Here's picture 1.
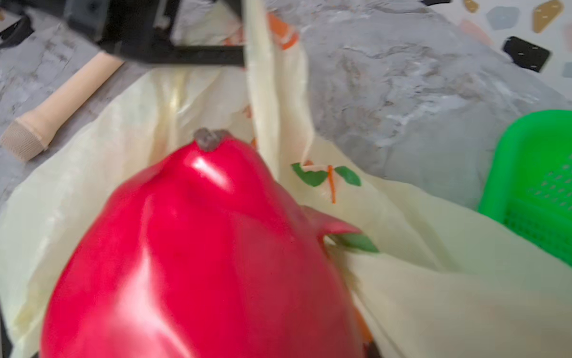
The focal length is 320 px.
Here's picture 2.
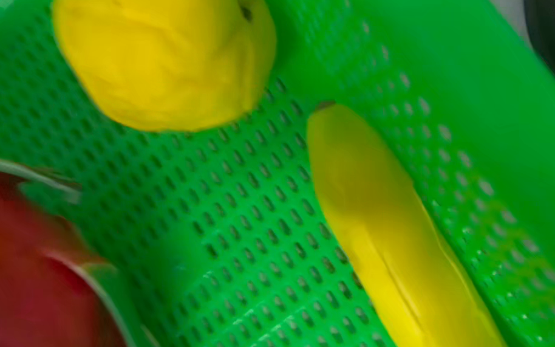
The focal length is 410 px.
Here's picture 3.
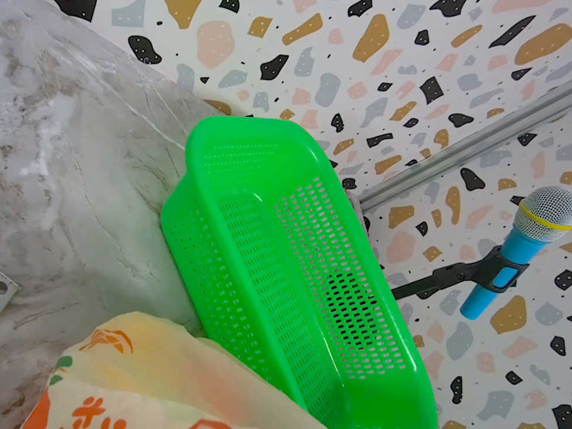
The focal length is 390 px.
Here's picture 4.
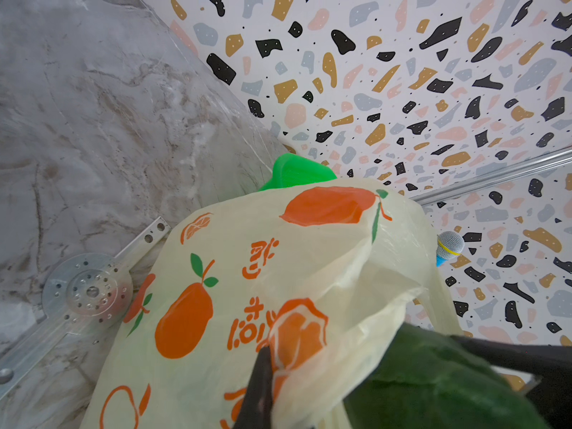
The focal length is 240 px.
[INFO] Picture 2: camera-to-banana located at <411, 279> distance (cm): 13.0
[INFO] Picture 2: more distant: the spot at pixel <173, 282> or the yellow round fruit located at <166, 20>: spot at pixel <173, 282>
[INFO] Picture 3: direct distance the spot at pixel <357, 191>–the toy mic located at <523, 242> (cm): 40.2
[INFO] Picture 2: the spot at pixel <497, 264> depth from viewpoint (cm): 10.7
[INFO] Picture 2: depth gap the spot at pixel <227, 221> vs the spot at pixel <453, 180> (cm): 8.3
